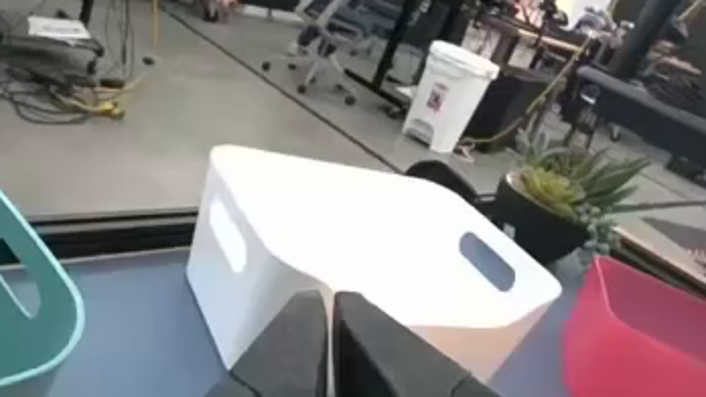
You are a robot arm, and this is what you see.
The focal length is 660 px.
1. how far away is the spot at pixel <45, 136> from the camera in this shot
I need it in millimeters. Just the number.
2346
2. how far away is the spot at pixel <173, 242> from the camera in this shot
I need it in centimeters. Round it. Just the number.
42
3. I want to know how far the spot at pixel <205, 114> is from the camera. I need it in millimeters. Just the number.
3238
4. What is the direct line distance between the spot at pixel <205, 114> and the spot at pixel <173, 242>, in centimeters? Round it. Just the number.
292
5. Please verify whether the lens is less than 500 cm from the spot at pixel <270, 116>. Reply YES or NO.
YES
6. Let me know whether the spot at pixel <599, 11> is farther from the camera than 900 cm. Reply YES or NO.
NO
